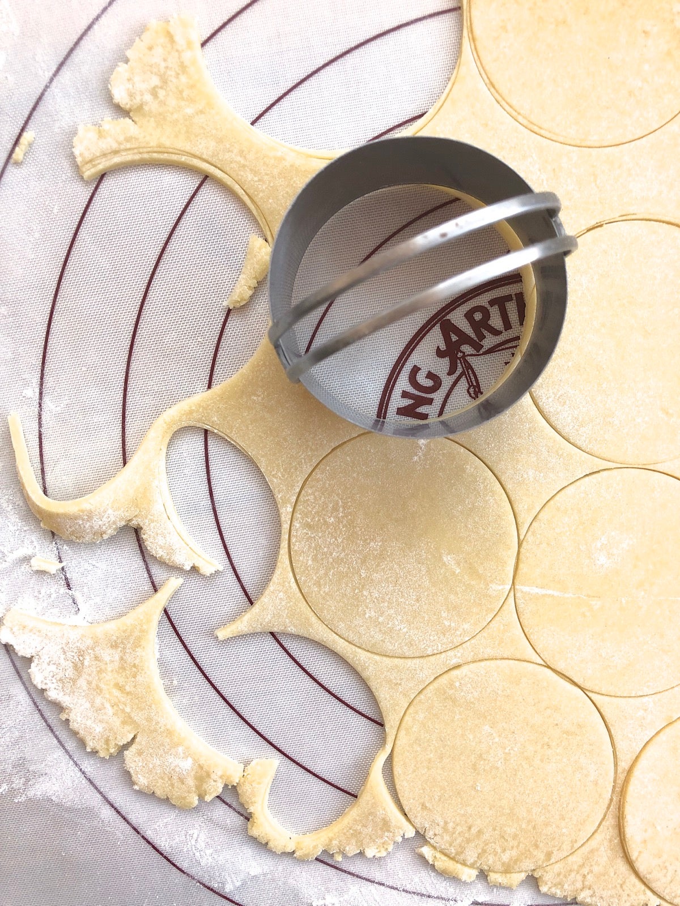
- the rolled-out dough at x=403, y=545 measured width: 65 mm
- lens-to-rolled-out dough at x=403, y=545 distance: 222 mm
